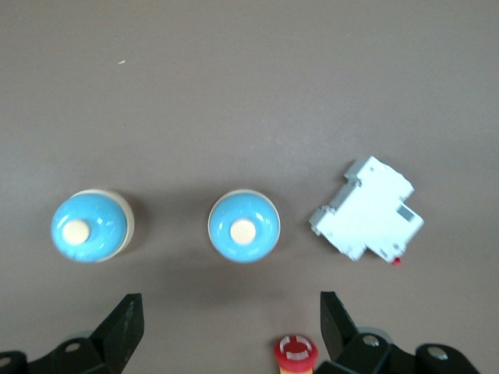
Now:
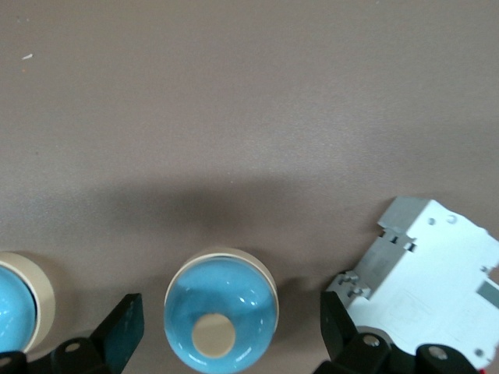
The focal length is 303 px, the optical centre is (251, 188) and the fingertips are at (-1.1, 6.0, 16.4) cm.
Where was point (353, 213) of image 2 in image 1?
[329, 169]
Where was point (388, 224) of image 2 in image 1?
[349, 174]
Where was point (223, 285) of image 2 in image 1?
[248, 206]
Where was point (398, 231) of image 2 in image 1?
[353, 176]
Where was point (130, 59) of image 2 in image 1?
[188, 65]
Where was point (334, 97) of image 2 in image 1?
[319, 94]
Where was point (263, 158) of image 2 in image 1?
[272, 132]
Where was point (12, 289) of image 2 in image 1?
[114, 209]
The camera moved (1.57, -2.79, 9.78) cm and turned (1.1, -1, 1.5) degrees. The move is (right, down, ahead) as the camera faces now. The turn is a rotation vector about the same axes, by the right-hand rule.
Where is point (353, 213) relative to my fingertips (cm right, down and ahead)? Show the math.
Match in image 1: (329, 169)
Lens distortion: small
With the camera's turn undone = (329, 169) rotated by (-1.1, 1, -1.5) degrees = (334, 173)
Disparity in y = 173 - 213 = -40 px
Pixels from centre = 173 - 188 = -15 px
Depth = (focal length * move down - pixels from centre * move ahead) / disparity = (303 * (-2.79) - (-15) * 9.78) / (-40) = (-845.37 - (-146.7)) / (-40) = -698.67 / (-40) = 17.5 cm
Right of the camera = (x - centre x) * depth / focal length = (353 - 251) * 17.5 / 303 = 5.9 cm
Down from the camera = (y - centre y) * depth / focal length = (213 - 188) * 17.5 / 303 = 1.4 cm
From the fingertips = (right, down, depth) - fingertips = (5.9, 1.4, 17.5) - (-1.1, 6.0, 16.4) = (7.0, -4.6, 1.1) cm
Would closing now pinch that exact spot? no
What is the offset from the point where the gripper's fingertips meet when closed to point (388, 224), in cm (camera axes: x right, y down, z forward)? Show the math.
Match in image 1: (349, 174)
Lens distortion: small
With the camera's turn undone = (349, 174) rotated by (-1.1, 1, -1.5) degrees = (354, 177)
Disparity in y = 177 - 224 = -47 px
Pixels from centre = 177 - 188 = -11 px
Depth = (focal length * move down - pixels from centre * move ahead) / disparity = (303 * (-2.79) - (-11) * 9.78) / (-47) = (-845.37 - (-107.58)) / (-47) = -737.79 / (-47) = 15.7 cm
Right of the camera = (x - centre x) * depth / focal length = (388 - 251) * 15.7 / 303 = 7.1 cm
Down from the camera = (y - centre y) * depth / focal length = (224 - 188) * 15.7 / 303 = 1.9 cm
From the fingertips = (right, down, depth) - fingertips = (7.1, 1.9, 15.7) - (-1.1, 6.0, 16.4) = (8.2, -4.1, -0.7) cm
Would closing now pinch that exact spot? no
